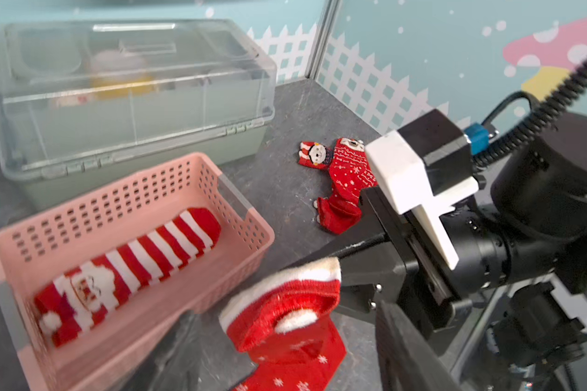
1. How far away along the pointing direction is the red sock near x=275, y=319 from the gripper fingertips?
Still 5.1 cm.
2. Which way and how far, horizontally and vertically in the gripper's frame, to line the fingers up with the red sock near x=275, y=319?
The gripper should go 0.7 cm to the left and 6.4 cm down.
